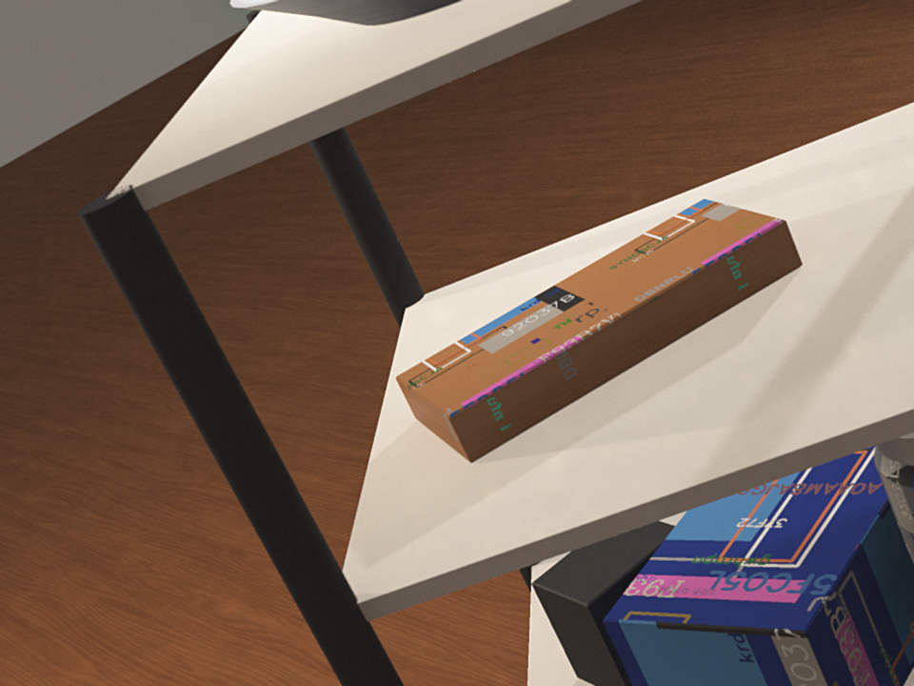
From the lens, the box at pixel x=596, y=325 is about 57.6cm away.
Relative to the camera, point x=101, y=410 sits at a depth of 240.2cm.
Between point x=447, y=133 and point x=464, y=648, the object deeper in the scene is point x=447, y=133.
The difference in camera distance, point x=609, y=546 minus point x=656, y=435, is 15.0cm.
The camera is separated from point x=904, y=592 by 60.6cm.
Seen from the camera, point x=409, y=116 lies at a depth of 327.2cm.
